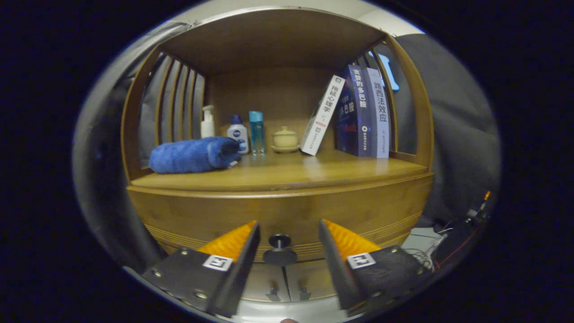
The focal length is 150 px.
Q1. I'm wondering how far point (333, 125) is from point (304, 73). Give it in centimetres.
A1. 25.5 centimetres.

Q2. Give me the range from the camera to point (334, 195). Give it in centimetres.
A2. 15.7 centimetres.

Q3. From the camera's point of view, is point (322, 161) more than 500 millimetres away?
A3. No.

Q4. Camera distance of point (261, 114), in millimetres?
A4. 395 millimetres.

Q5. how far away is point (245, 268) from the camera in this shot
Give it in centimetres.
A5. 7.4 centimetres.

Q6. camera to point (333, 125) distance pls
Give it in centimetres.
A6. 47.3 centimetres.

